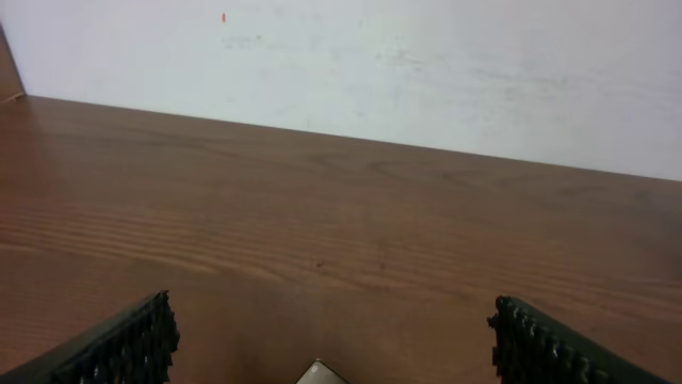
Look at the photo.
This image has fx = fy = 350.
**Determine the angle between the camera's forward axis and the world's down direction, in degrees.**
58

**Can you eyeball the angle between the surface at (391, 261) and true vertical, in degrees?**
90

